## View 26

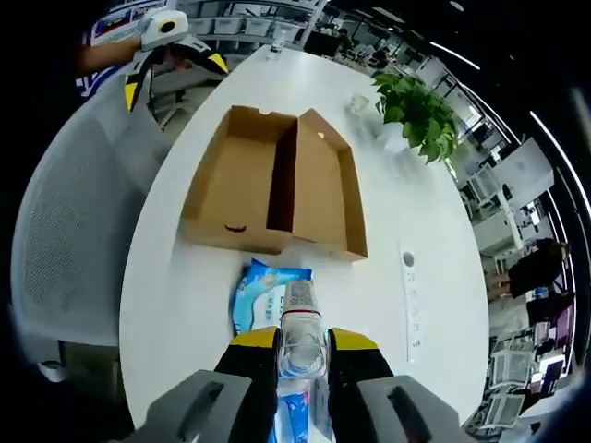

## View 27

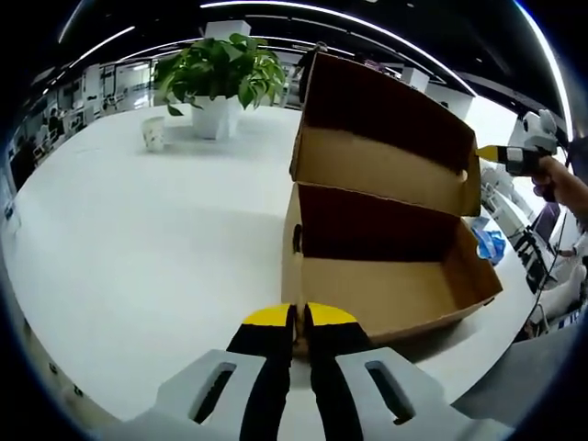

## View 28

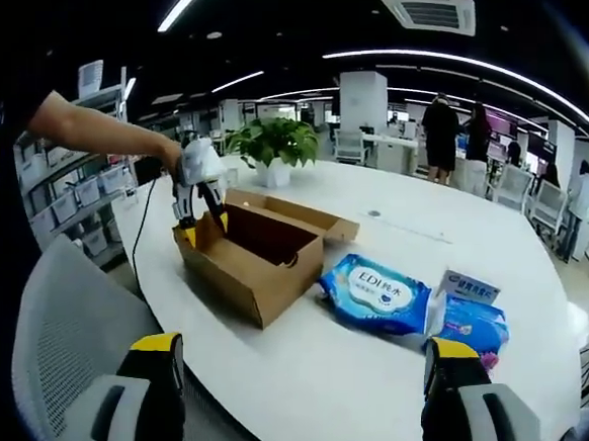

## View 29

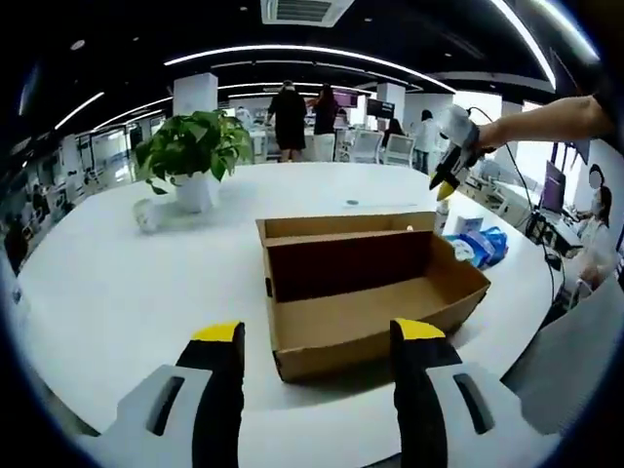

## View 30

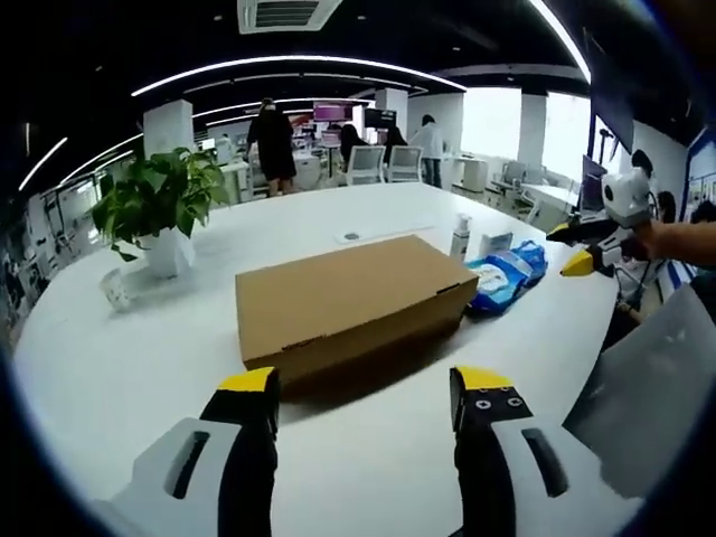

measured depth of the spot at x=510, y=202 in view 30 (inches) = 154.8
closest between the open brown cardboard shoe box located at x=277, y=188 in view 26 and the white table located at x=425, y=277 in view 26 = open brown cardboard shoe box
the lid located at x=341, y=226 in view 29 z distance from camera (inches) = 17.9
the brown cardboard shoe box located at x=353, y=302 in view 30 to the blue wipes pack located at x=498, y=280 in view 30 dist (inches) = 11.8
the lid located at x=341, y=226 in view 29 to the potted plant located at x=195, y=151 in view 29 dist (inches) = 15.8
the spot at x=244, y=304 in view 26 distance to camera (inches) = 10.2
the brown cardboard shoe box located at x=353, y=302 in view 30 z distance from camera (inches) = 9.9
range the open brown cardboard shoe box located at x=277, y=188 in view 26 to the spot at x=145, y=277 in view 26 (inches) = 11.8
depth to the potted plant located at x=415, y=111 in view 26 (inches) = 17.1
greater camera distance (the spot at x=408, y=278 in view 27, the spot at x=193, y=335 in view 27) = spot at x=408, y=278 in view 27
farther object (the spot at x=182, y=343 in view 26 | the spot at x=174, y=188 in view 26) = spot at x=174, y=188 in view 26
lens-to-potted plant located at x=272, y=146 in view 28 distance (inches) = 30.4
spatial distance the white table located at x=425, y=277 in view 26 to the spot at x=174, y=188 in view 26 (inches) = 24.5
